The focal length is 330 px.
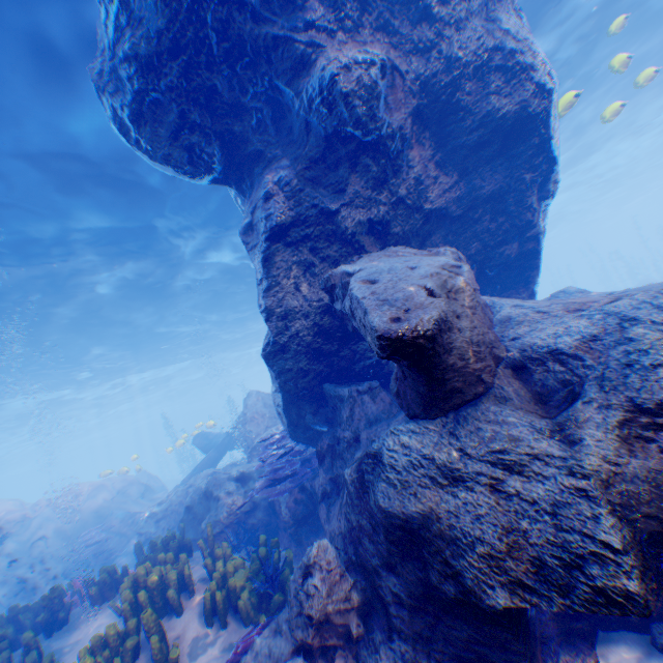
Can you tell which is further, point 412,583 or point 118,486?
point 118,486

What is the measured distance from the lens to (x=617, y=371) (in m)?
2.78

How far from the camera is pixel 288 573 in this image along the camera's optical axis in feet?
17.8

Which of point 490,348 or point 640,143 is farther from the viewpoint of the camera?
point 640,143

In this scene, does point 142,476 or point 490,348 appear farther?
point 142,476

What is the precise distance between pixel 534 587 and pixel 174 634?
213 inches

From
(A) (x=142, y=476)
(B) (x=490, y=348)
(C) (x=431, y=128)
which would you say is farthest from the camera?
(A) (x=142, y=476)

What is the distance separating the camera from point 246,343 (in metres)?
40.3

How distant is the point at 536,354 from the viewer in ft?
11.4

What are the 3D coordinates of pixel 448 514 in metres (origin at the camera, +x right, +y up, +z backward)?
(0.94, -1.47, -2.66)

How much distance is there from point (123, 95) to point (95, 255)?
11.4m

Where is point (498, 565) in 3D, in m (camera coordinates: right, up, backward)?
(1.18, -1.65, -2.34)

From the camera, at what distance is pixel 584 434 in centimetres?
251

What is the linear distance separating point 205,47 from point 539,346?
19.4ft

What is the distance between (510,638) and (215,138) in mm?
7143

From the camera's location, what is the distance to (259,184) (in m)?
6.00

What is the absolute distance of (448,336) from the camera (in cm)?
303

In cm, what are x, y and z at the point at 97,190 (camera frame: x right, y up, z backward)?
(-776, 470, -1101)

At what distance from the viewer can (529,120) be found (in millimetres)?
5637

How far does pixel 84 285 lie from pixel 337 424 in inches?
614

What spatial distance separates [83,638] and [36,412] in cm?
3650

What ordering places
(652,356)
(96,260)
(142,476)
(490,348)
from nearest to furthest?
(652,356) → (490,348) → (96,260) → (142,476)

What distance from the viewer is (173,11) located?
14.6 ft
